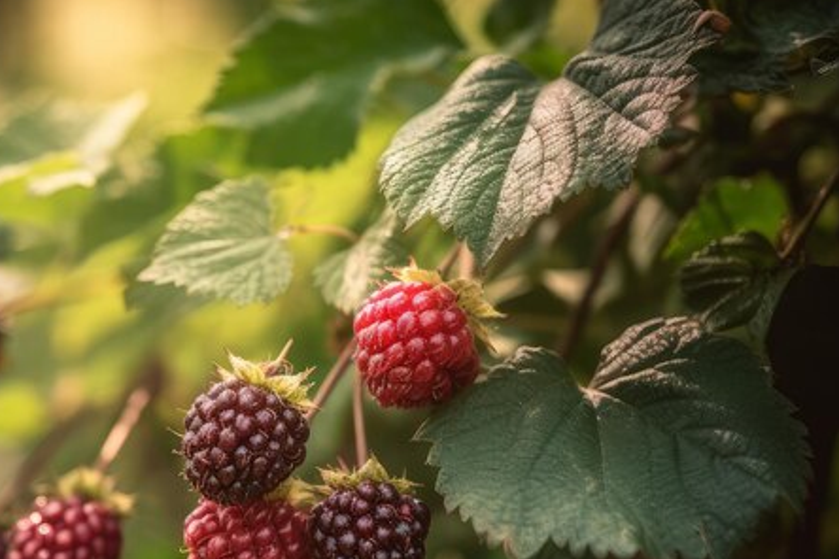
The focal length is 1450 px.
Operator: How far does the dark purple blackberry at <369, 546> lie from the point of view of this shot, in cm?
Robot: 22.1 centimetres
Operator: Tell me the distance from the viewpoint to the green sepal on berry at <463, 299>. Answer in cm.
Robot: 23.5 centimetres
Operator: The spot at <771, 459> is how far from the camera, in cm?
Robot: 21.6 centimetres
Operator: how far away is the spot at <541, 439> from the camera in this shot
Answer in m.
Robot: 0.224 metres
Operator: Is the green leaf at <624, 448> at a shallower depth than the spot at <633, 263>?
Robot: Yes
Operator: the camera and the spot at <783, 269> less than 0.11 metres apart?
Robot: No
